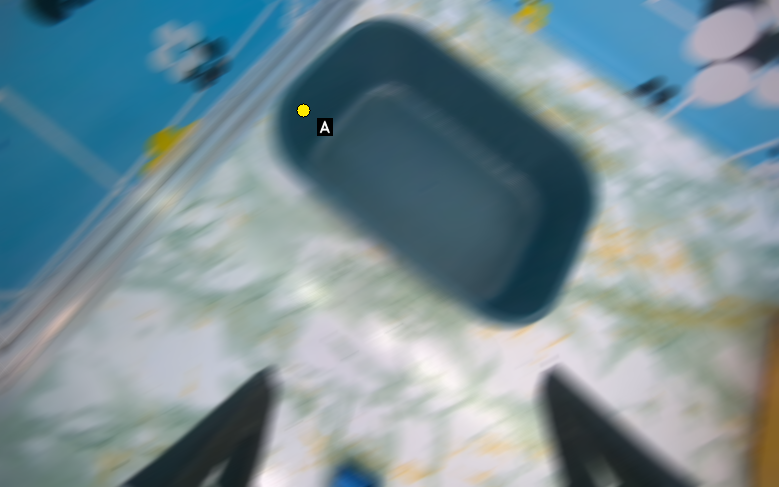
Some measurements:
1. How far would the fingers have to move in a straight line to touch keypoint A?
Distance is 20.4 centimetres.
